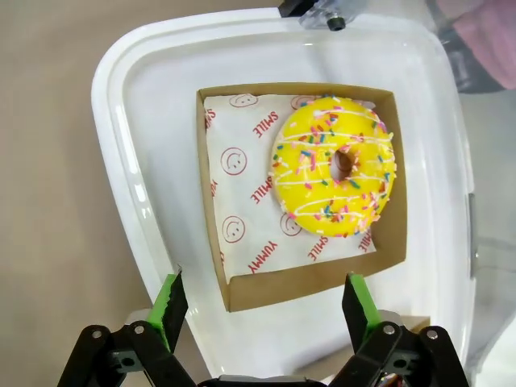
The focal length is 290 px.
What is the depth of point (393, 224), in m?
0.205
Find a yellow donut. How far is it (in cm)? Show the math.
Pixel: (330, 207)
Opposite edges: (327, 235), (339, 97)
Size in the image = √((339 - 327)² + (235 - 97)²) = 139 px
True size ≈ 8.9 cm
Depth = focal length · true size / size in the image = 290 · 8.9 / 139 = 18.6 cm
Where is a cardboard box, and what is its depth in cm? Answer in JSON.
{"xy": [282, 285], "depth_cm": 18.6}
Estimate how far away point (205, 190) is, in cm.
17.2
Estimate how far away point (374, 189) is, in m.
0.184
